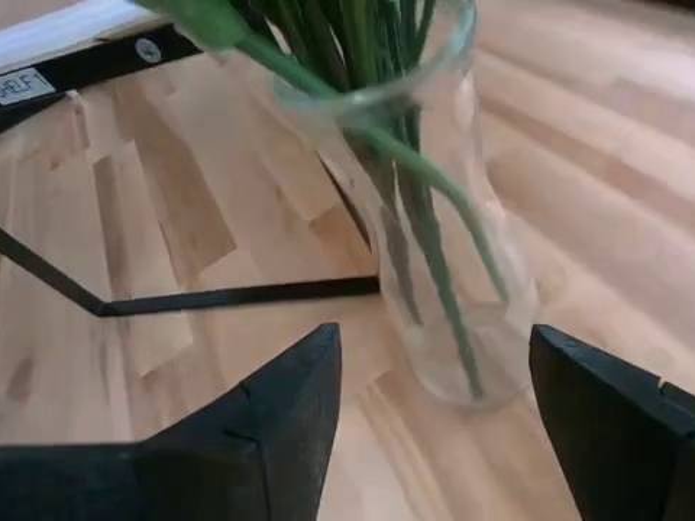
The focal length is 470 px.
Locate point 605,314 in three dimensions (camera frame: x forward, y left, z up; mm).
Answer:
(185, -108, -23)

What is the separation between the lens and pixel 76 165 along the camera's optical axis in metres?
0.486

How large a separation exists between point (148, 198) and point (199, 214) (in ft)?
0.228

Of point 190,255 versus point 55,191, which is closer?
point 190,255

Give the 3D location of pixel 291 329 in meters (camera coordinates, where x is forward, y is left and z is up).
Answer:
(0.249, 0.028, -0.036)

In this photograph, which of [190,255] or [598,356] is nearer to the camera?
[598,356]

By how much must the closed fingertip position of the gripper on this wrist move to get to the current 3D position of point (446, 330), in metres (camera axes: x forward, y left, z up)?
(0.060, -0.014, -0.007)

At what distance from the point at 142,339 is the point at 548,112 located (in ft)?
0.914

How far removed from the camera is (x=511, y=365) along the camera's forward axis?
0.179 m

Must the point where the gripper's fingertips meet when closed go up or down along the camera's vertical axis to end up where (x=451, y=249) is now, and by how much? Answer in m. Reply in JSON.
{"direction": "up", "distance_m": 0.022}

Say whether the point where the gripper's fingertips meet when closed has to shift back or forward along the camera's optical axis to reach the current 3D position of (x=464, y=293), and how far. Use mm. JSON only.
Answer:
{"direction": "forward", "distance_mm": 47}

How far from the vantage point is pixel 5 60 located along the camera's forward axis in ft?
0.583

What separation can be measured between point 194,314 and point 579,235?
0.710 ft

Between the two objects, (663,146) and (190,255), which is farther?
(190,255)

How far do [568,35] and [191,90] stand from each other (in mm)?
364

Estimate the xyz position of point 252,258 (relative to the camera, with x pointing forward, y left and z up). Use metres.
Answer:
(0.296, 0.057, 0.001)

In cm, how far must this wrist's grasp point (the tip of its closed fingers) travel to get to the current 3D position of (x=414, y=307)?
5.8

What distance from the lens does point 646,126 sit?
237mm

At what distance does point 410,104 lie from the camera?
0.095m

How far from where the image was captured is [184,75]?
53.3 centimetres

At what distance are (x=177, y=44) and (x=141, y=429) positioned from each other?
18.9cm

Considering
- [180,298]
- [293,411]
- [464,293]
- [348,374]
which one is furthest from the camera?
[180,298]

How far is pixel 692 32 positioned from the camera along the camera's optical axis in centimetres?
26.6

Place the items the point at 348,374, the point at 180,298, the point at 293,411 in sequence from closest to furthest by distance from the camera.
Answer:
the point at 293,411 < the point at 348,374 < the point at 180,298

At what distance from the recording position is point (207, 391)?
0.806ft

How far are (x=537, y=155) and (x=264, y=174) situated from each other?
0.191 meters

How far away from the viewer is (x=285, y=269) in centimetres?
27.8
